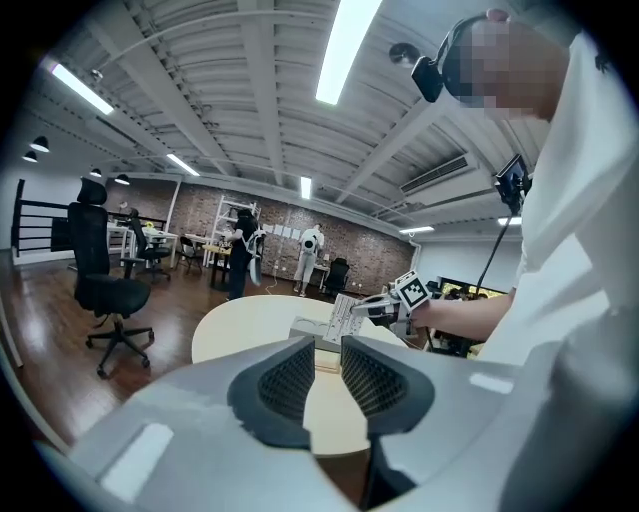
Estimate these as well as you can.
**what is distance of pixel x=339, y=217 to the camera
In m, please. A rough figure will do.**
4.4 m

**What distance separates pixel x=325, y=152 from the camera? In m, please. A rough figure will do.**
2.4 m

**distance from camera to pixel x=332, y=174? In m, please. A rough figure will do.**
3.1 m

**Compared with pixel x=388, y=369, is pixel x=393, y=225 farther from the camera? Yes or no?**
Yes

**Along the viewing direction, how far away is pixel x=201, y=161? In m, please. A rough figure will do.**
3.2 m

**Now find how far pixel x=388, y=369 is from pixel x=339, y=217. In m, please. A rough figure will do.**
4.5 m

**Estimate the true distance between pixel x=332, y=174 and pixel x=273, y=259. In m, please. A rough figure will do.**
2.7 m

